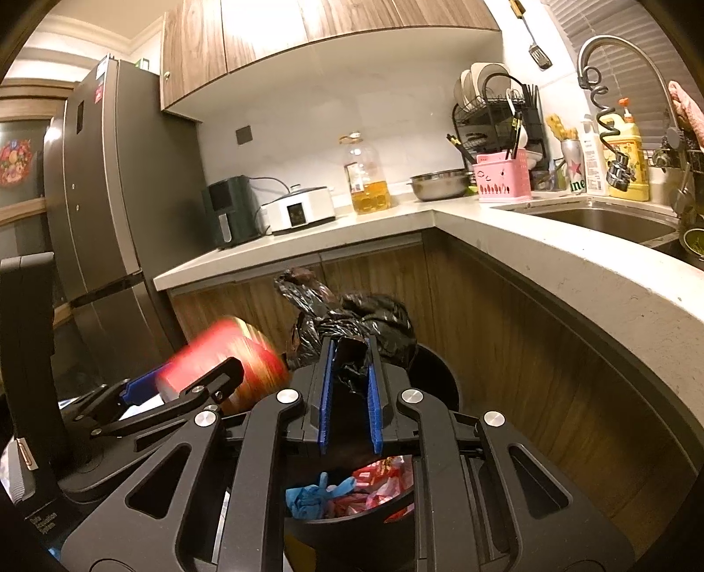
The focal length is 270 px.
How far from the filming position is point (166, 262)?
0.887 meters

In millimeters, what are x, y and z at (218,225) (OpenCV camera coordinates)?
(-547, -230, 1016)

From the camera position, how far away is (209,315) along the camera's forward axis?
84.7 cm

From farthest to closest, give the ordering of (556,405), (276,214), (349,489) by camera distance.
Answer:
(276,214) → (349,489) → (556,405)

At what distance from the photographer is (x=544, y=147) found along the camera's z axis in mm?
736

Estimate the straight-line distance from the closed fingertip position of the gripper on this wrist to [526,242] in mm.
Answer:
233

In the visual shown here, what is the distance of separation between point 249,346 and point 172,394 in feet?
0.205

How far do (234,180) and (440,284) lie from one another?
0.943 metres

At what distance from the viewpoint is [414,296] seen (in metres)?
0.780

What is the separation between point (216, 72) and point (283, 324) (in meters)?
1.050

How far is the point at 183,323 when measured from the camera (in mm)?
869

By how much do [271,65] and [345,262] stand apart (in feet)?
2.921

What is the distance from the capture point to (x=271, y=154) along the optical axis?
1.186 metres

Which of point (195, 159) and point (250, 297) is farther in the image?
point (195, 159)

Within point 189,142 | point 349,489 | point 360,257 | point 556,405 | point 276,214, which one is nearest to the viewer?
point 556,405

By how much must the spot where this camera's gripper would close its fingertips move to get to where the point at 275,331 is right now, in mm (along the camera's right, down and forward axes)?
(-240, 130, 711)

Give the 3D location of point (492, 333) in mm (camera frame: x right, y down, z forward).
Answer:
(282, 105, 467)

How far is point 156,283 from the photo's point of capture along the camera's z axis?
0.801m

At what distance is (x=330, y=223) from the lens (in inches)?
35.26

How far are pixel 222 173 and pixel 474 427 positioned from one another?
1.482 m

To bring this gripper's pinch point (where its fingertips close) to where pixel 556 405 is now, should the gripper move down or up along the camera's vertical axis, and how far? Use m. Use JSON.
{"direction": "down", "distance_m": 0.120}

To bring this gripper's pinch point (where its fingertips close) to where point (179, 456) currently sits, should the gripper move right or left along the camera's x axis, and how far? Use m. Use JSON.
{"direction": "left", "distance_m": 0.047}

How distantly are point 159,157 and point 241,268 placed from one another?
0.696 meters

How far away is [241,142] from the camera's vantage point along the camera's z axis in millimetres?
1171

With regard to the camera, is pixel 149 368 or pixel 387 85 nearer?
pixel 149 368

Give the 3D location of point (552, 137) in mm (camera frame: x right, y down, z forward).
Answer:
(757, -528, 673)
